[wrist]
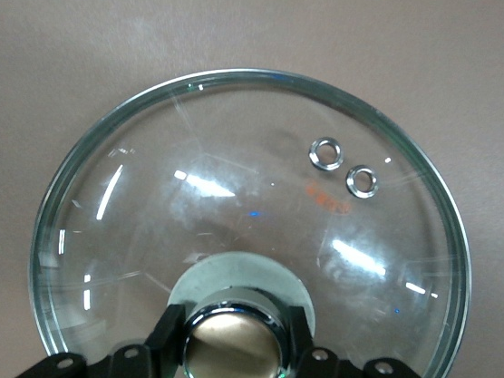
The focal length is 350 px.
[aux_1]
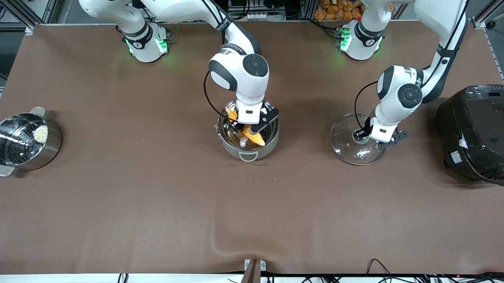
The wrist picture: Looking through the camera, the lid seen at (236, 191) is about 0.195 meters away.
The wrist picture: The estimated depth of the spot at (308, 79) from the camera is 0.186 meters.
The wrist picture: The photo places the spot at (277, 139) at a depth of 0.188 meters.
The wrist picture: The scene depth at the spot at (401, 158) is 0.188 meters.
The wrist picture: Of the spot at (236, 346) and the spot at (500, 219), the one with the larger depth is the spot at (500, 219).
